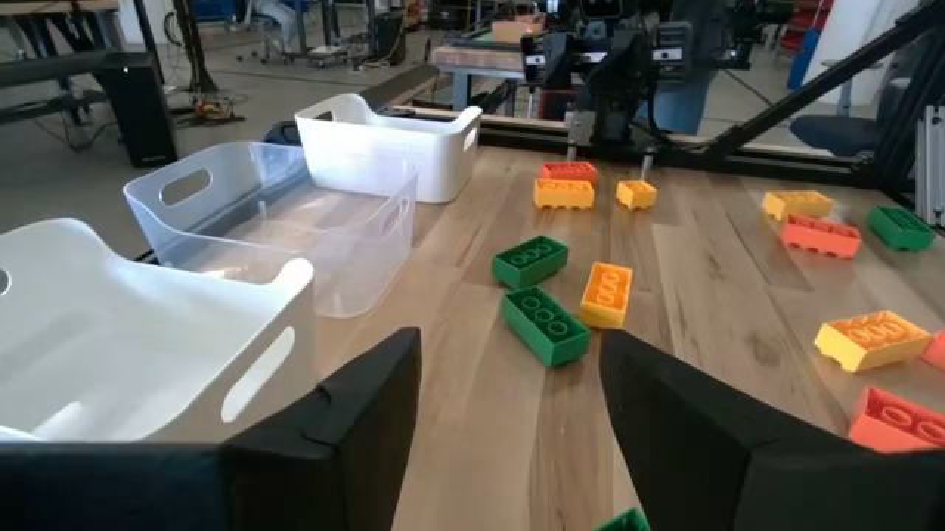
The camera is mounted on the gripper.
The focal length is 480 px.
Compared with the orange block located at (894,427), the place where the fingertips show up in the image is higher.
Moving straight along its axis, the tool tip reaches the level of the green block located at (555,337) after 18.6 cm.
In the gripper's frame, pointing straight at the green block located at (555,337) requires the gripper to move down.
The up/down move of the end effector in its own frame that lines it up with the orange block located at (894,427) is 11.5 cm down.
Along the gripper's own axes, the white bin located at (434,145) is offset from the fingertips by 5.5 cm to the left, 0.7 cm up and 41.9 cm forward.
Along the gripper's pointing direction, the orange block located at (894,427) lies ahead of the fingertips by 12.0 cm.
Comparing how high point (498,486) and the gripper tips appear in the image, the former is lower.
